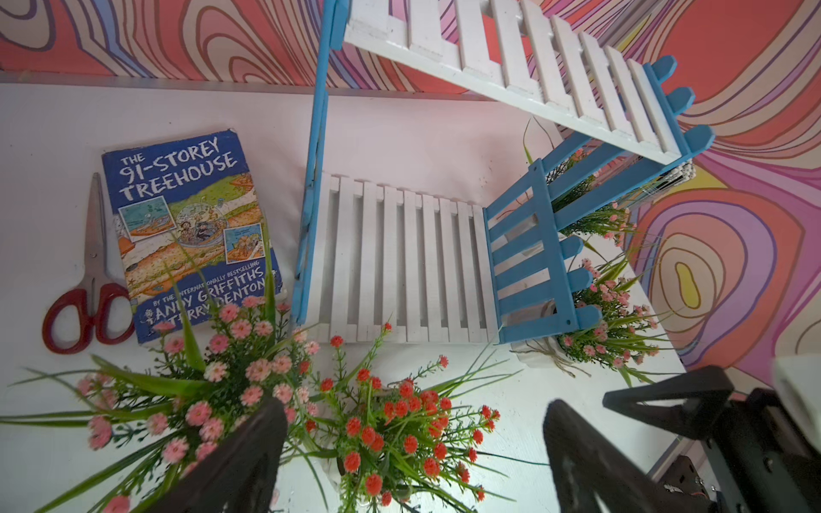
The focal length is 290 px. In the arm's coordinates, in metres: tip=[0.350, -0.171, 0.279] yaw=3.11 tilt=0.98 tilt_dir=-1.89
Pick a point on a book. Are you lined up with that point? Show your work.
Book: at (181, 186)
Going straight down, the gripper lands at: (317, 404)
Error right in the image ≈ -0.174 m
Error up in the image ≈ 0.201 m
Image right, in the arm's axes = (cos(yaw), sin(yaw)) = (cos(3.11), sin(3.11)) = (-1.000, 0.032)
Image up, in the arm's axes = (-sin(yaw), cos(yaw)) = (-0.032, -1.000)
Move = error right × image right + error up × image up = -0.174 × (-1.000, 0.032) + 0.201 × (-0.032, -1.000) = (0.168, -0.207) m
Goal = tip + move = (0.350, -0.171) + (0.168, -0.207) = (0.518, -0.378) m
Distance to move = √(0.168² + (-0.207)²) = 0.267 m
Lined up (within 0.02 m)? 0.267 ≥ 0.02, so no
